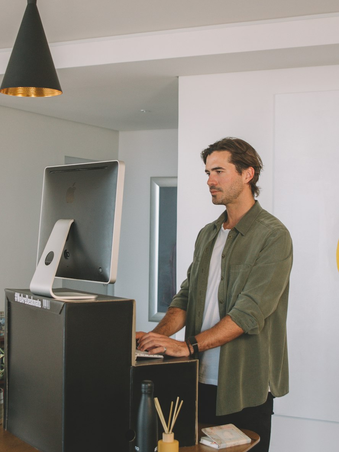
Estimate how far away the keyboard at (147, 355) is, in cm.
193.3
